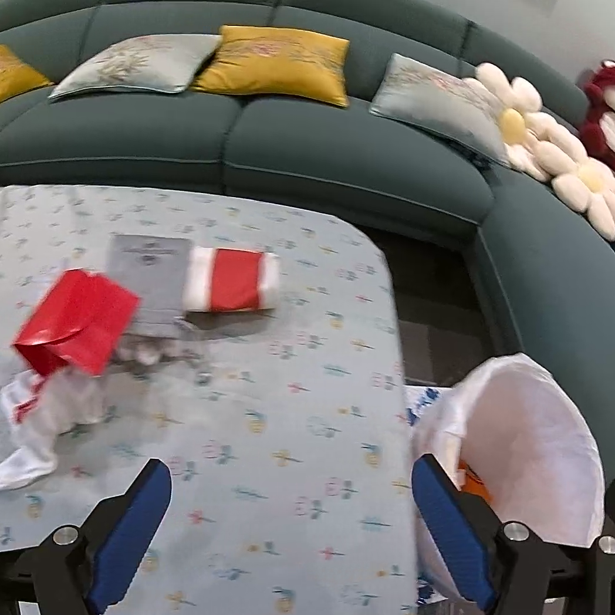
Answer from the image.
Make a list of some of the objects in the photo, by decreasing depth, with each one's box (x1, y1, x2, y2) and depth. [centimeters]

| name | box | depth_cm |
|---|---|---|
| light gray pillow | [370, 54, 508, 165] | 80.4 |
| yellow pillow | [191, 26, 349, 107] | 74.9 |
| white trash bin | [411, 354, 605, 598] | 37.8 |
| red and white package | [183, 246, 280, 312] | 31.2 |
| red paper packet | [12, 269, 140, 377] | 22.1 |

